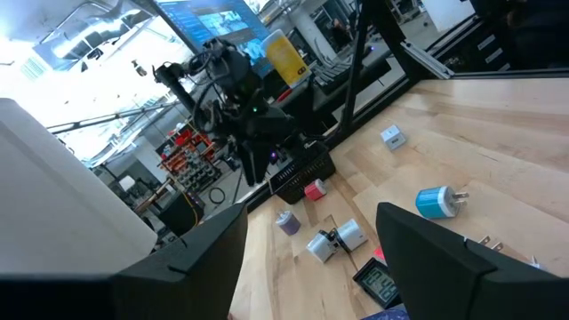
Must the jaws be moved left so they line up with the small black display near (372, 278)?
No.

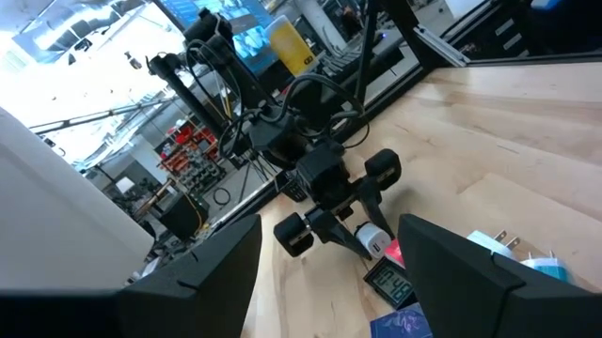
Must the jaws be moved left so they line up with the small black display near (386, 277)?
No.

